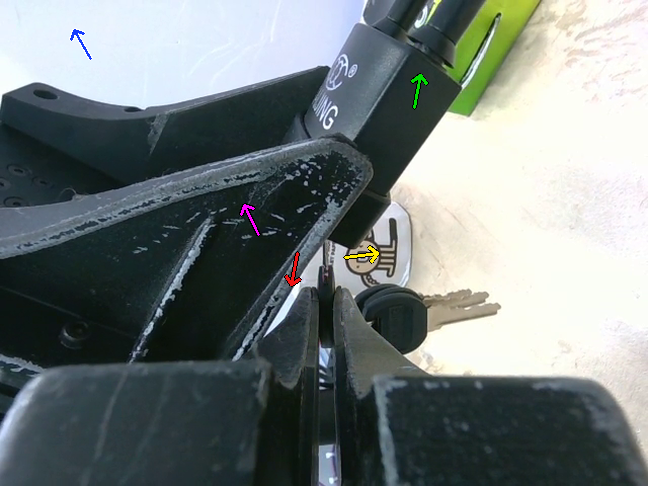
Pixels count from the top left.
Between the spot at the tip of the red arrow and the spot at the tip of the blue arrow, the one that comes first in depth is the spot at the tip of the red arrow.
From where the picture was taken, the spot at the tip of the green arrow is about 8.2 centimeters away.
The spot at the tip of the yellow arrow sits 39.1 centimeters from the camera.
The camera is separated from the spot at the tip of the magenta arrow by 8.3 centimeters.
